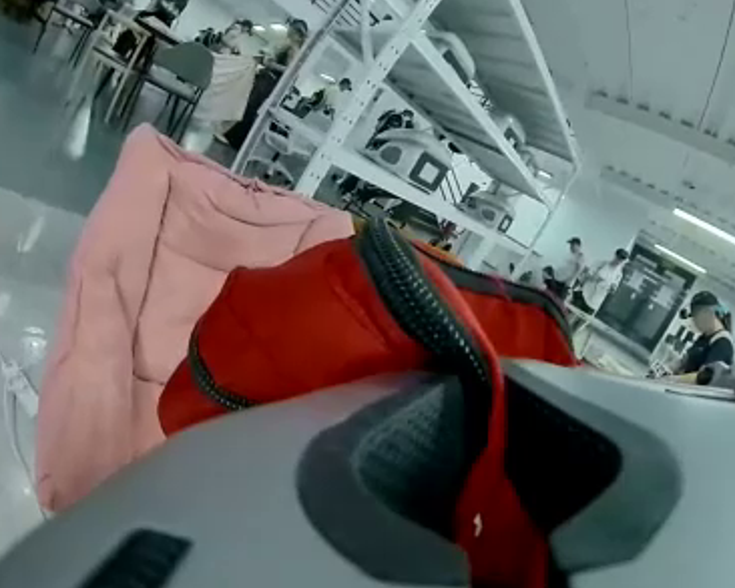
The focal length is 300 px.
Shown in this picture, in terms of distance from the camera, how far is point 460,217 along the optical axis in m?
1.324

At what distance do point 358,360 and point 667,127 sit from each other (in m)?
3.323

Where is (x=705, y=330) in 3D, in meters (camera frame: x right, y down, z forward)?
(2.030, 0.410, 1.196)

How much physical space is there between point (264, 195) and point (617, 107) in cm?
317.6

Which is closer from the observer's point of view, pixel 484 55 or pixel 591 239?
pixel 484 55

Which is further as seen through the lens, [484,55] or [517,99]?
[517,99]

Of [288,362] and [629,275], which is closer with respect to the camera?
[288,362]

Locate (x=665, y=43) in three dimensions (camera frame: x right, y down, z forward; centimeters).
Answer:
(187.6, -158.8, 87.1)

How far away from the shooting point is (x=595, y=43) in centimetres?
135.1

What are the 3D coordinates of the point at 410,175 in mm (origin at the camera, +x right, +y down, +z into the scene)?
(166, -499, 1224)

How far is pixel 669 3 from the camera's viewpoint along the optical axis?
599 millimetres

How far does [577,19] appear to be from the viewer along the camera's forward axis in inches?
49.17

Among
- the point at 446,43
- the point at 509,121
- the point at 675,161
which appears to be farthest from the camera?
the point at 675,161

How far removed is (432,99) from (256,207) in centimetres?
97.9

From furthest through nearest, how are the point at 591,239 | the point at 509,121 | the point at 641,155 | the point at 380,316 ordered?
the point at 591,239 → the point at 641,155 → the point at 509,121 → the point at 380,316

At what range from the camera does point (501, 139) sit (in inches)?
43.49

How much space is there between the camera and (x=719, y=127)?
1.095 m

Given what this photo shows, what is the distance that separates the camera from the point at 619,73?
4.846 ft

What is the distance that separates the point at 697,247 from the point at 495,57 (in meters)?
5.461

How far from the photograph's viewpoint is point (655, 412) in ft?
0.186

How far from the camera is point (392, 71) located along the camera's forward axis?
1.126m

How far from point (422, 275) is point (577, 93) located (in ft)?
11.387

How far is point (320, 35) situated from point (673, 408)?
55.83 inches
